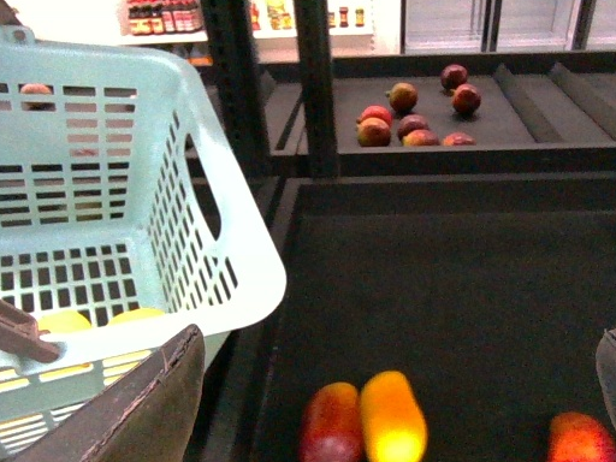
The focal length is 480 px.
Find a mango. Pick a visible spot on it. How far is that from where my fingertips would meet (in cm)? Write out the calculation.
Where the fingertips would meet: at (398, 345), depth: about 10.0 cm
Mango: at (392, 420), depth: about 49.3 cm
Ahead = object depth - fingertip depth = 49.3 - 10.0 = 39.3 cm
Right of the fingertips: about 2.5 cm
Down from the fingertips: about 16.6 cm
Distance = sqrt(ahead^2 + right^2 + down^2) = sqrt(39.3^2 + 2.5^2 + 16.6^2) = 42.7 cm
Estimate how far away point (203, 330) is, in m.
0.24
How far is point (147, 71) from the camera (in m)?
0.41
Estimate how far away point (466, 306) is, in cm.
71.4
